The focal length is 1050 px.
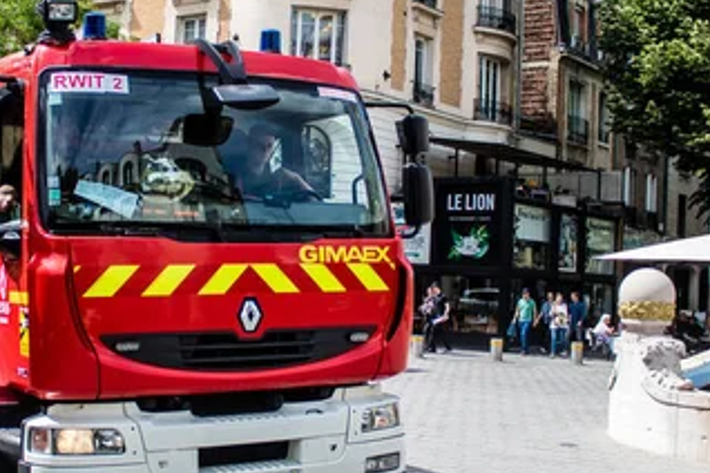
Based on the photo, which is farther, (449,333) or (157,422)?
(449,333)

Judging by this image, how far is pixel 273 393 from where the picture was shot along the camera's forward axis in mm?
5370

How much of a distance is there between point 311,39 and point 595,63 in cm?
1368

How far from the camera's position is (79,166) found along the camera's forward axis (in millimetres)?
5067

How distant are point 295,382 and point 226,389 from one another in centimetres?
41

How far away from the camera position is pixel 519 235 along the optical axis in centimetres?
3010

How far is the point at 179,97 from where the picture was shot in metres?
5.45

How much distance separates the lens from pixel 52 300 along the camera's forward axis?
4773 millimetres

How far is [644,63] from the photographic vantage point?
2890cm

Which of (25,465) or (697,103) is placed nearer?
(25,465)

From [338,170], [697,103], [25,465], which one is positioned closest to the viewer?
[25,465]

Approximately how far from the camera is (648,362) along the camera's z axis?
10.1 meters

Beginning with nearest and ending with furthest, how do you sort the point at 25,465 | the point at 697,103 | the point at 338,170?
1. the point at 25,465
2. the point at 338,170
3. the point at 697,103

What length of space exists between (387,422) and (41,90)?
2524 millimetres

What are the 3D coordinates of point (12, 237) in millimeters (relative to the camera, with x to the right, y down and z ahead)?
(-1674, 4, 5003)

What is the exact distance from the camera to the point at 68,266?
4.79 m

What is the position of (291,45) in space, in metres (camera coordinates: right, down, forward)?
(-1.72, -5.14, 28.37)

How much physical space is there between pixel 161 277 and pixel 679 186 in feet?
145

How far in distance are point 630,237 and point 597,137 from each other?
3.97 metres

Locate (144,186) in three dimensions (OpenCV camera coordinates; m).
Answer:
(-1.05, -0.25, 5.15)

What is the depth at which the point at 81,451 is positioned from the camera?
473 centimetres

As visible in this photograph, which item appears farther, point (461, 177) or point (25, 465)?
point (461, 177)

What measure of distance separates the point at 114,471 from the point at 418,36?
27450 millimetres
